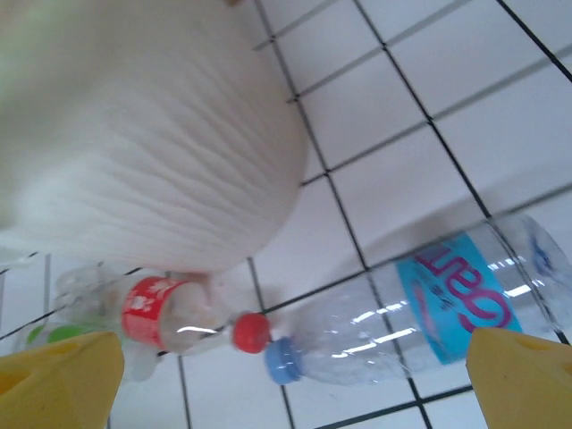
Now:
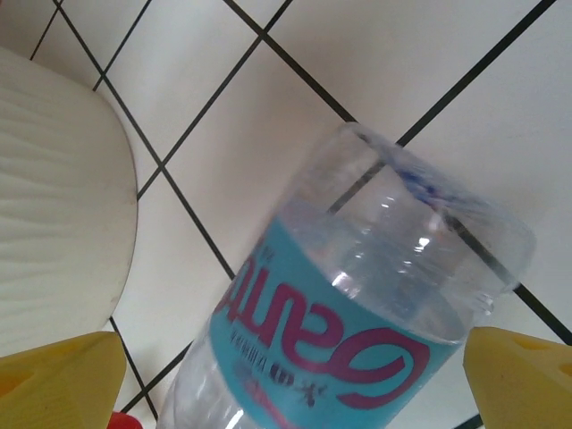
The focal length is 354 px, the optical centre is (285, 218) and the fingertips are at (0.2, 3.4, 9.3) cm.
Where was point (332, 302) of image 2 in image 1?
[482, 271]
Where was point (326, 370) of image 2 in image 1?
[461, 297]
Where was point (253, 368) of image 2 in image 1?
[421, 281]
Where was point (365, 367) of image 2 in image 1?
[479, 306]
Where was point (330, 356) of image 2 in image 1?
[466, 292]
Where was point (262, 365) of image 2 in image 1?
[427, 281]
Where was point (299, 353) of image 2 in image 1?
[452, 284]
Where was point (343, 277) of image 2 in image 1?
[494, 266]
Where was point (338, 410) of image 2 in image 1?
[454, 320]
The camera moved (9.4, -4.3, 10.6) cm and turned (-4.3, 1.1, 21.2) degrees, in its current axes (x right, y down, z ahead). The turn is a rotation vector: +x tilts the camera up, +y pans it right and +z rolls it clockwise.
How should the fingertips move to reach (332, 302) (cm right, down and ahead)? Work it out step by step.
Same point in image 1: (482, 271)
Lens distortion: small
Corrected for the turn = (482, 271) rotated by (4.3, -1.1, -21.2) degrees = (474, 172)
Disparity in x = 474 - 332 = 142 px
Pixels from centre = 474 - 285 = 189 px
Depth = (focal length * move right - pixels from centre * move ahead) / disparity = (354 * 9.4 - 189 * 10.6) / 142 = (3327.6 - 2003.4) / 142 = 1324.2 / 142 = 9.3 cm
Right of the camera = (x - centre x) * depth / focal length = (332 - 285) * 9.3 / 354 = 1.2 cm
Down from the camera = (y - centre y) * depth / focal length = (302 - 218) * 9.3 / 354 = 2.2 cm
Offset = (right, down, depth) - fingertips = (1.2, 2.2, 9.3) - (0.2, 3.4, 9.3) = (1.0, -1.2, 0.0) cm
Between the fingers? maybe
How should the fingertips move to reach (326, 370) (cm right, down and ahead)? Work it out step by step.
Same point in image 1: (461, 297)
Lens distortion: small
Corrected for the turn = (461, 297) rotated by (4.3, -1.1, -21.2) degrees = (463, 203)
Disparity in y = 203 - 370 = -167 px
Pixels from centre = 203 - 218 = -15 px
Depth = (focal length * move down - pixels from centre * move ahead) / disparity = (354 * (-4.3) - (-15) * 10.6) / (-167) = (-1522.2 - (-159)) / (-167) = -1363.2 / (-167) = 8.2 cm
Right of the camera = (x - centre x) * depth / focal length = (326 - 285) * 8.2 / 354 = 0.9 cm
Down from the camera = (y - centre y) * depth / focal length = (370 - 218) * 8.2 / 354 = 3.5 cm
Offset = (right, down, depth) - fingertips = (0.9, 3.5, 8.2) - (0.2, 3.4, 9.3) = (0.7, 0.1, -1.1) cm
Between the fingers? yes
